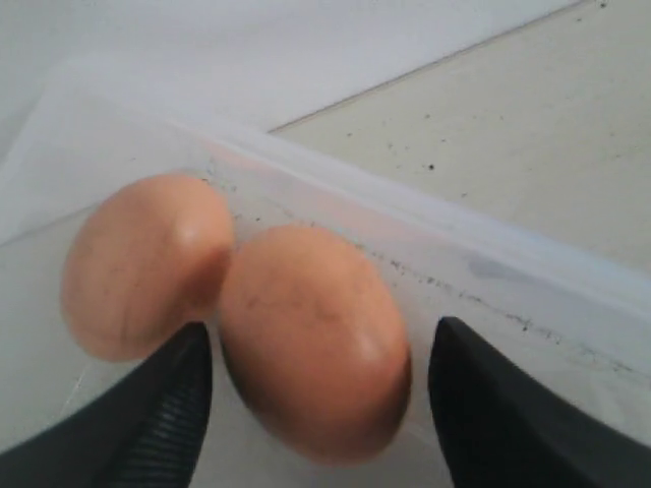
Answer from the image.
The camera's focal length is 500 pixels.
The distance between the lens and pixel (613,355) is 124 millimeters.
The distance between the lens and pixel (550,161) is 143 millimeters.
The distance between the lens and pixel (115,168) is 199 millimeters.
The distance between the lens and pixel (449,346) is 107 millimeters.
The distance between the lens and pixel (58,39) is 140 millimeters.
The distance between the lens and pixel (116,342) is 128 millimeters.
Relative to the camera, pixel (539,417) sits at a depth of 77 millimeters.
